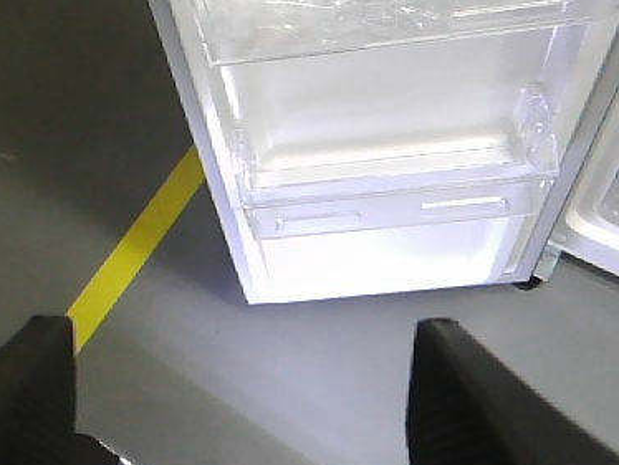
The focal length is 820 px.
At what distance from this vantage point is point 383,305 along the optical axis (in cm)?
117.6

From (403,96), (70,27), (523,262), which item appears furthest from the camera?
(70,27)

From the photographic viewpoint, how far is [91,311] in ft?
3.966

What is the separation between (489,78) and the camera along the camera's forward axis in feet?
2.301

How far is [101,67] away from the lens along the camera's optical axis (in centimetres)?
141.6

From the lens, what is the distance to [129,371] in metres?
1.166

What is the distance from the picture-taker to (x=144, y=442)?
1.118 meters

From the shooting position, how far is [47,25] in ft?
4.841

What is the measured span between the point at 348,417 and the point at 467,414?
103.3 centimetres

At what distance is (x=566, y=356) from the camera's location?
3.702 ft

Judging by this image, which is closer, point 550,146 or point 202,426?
point 550,146

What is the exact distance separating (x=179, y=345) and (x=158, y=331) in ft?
0.130

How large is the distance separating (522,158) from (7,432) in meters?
0.729

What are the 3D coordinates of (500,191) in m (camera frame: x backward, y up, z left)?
(-0.819, 0.041, -0.187)

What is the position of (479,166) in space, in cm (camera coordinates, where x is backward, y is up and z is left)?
(-78.2, 6.3, -15.9)

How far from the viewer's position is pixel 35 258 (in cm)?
125.8

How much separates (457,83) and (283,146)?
6.66 inches

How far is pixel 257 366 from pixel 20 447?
1.071 metres

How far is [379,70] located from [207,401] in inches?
24.39

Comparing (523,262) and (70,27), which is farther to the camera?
(70,27)

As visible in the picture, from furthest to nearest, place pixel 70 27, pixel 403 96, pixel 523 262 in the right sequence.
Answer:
pixel 70 27 > pixel 523 262 > pixel 403 96

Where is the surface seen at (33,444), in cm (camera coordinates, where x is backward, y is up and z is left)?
(-9.7, -2.5, 3.3)

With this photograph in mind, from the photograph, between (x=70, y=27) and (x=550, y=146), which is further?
(x=70, y=27)
